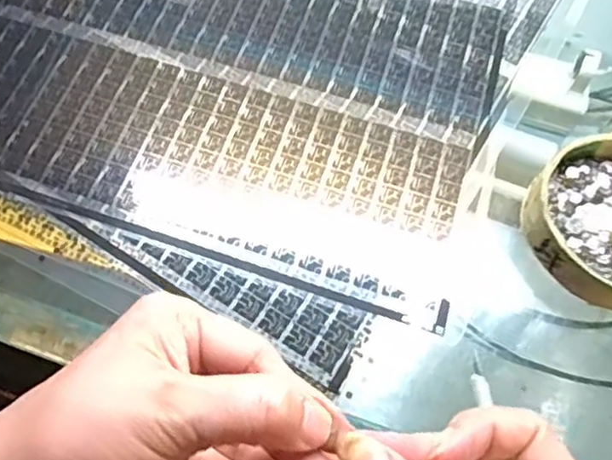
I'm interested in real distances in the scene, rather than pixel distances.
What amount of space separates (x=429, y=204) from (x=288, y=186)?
0.071m

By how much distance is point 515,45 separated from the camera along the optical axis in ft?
1.262

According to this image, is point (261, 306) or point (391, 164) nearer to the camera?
point (261, 306)

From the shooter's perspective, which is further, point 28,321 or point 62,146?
point 62,146

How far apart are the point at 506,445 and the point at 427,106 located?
19.7cm

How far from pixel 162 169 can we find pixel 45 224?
65mm

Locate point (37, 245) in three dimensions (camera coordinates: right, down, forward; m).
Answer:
(-0.132, 0.008, 0.307)

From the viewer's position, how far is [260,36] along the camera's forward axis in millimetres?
374

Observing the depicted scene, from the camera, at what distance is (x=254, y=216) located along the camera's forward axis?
322 millimetres

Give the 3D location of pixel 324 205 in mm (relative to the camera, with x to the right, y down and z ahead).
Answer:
(8, -13, 329)

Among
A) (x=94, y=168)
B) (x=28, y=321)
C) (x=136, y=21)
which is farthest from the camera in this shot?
(x=136, y=21)

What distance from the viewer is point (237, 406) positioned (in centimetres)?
19.4

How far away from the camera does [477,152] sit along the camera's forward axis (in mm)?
351

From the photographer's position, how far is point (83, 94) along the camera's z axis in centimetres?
34.7

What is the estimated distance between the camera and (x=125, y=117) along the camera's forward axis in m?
0.343

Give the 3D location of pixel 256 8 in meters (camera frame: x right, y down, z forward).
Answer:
(-0.031, -0.135, 0.384)

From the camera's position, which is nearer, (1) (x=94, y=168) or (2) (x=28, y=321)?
(2) (x=28, y=321)

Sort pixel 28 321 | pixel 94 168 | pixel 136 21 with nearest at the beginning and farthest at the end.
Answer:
pixel 28 321
pixel 94 168
pixel 136 21

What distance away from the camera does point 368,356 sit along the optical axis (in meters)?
0.299

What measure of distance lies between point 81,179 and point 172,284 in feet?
0.253

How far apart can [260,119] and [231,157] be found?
0.028m

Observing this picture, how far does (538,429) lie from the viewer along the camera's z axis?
22.5 cm

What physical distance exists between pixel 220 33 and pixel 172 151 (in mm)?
85
